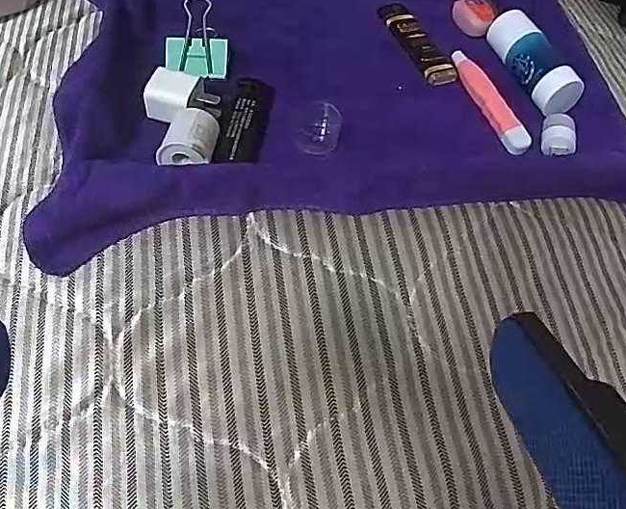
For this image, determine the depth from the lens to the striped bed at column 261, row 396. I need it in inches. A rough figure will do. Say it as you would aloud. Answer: eleven inches
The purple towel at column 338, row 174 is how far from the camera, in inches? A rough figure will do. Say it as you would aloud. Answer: twelve inches
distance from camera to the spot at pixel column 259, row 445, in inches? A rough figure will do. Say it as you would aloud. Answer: ten inches
